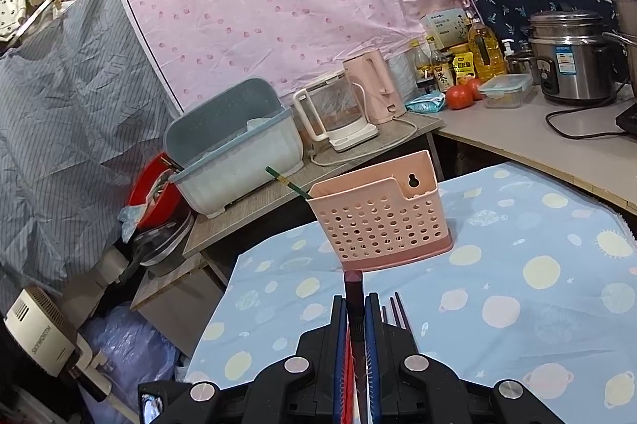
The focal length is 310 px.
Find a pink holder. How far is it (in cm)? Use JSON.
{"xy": [379, 216], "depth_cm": 42.9}
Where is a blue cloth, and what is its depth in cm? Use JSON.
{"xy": [546, 295], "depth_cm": 31.0}
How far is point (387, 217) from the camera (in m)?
0.429
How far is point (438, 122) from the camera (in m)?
0.786
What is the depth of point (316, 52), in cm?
94.5
